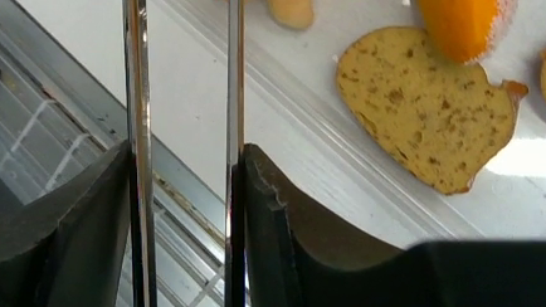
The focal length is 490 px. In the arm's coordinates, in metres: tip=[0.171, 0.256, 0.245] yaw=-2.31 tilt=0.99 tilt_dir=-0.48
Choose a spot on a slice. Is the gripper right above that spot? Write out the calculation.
Slice: at (429, 108)
Where the gripper would land: (313, 139)
Gap right in the picture ≈ 0.079 m
Gap up in the picture ≈ 0.022 m
Picture right, in the arm's axes = (cos(yaw), sin(yaw)) = (cos(-2.31), sin(-2.31)) = (-0.674, -0.739)
Picture up, in the arm's axes = (-sin(yaw), cos(yaw)) = (0.739, -0.674)
Move = gap right × picture right + gap up × picture up = 0.079 × (-0.674, -0.739) + 0.022 × (0.739, -0.674) = (-0.037, -0.073) m
Target = tip + move = (0.171, 0.256) + (-0.037, -0.073) = (0.134, 0.183) m
Distance to move = √((-0.037)² + (-0.073)²) = 0.082 m
Lined up (within 0.02 m)? 0.082 ≥ 0.02, so no
